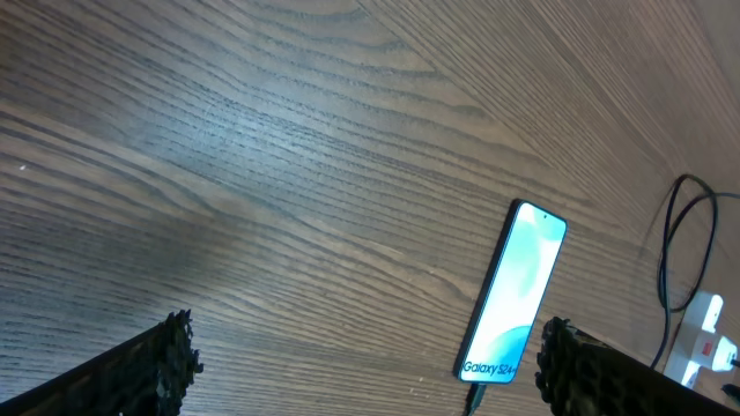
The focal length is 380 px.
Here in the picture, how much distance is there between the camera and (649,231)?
0.449m

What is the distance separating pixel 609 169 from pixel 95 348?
0.436 metres

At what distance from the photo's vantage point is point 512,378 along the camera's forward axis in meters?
0.339

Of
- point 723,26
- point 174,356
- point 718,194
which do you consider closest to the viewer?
point 174,356

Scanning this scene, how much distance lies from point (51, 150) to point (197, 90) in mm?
63

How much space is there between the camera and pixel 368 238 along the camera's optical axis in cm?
24.1

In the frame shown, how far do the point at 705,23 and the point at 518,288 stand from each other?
1.289ft

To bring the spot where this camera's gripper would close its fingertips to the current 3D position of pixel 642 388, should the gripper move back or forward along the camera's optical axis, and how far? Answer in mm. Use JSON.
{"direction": "back", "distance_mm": 31}

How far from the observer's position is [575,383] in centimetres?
8.3

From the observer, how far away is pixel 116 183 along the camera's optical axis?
0.547ft

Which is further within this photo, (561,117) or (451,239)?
(561,117)

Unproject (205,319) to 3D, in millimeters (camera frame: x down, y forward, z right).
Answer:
(58, 197, -87)

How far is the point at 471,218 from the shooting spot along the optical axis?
0.938ft

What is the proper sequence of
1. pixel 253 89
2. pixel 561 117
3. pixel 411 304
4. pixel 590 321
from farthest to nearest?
1. pixel 590 321
2. pixel 561 117
3. pixel 411 304
4. pixel 253 89

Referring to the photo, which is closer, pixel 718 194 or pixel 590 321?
pixel 590 321

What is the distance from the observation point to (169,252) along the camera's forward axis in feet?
0.599

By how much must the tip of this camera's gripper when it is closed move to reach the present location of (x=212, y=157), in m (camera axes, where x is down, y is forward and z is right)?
(-0.059, 0.090, -0.077)

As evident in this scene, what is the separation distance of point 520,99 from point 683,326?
0.508 meters

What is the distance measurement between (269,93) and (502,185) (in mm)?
193

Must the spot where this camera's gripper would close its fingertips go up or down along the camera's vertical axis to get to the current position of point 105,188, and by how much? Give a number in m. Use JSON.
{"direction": "up", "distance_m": 0.043}

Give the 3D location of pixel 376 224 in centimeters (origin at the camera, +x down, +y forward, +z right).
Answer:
(1.0, 24.3, 0.4)

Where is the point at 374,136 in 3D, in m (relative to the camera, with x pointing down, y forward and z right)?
(-0.044, 0.230, 0.002)

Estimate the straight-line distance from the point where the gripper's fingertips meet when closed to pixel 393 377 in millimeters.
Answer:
201

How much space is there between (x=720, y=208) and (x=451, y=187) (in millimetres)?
549

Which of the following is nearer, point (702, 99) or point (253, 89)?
point (253, 89)

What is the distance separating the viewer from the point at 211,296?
0.646 feet

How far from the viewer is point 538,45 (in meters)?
0.291
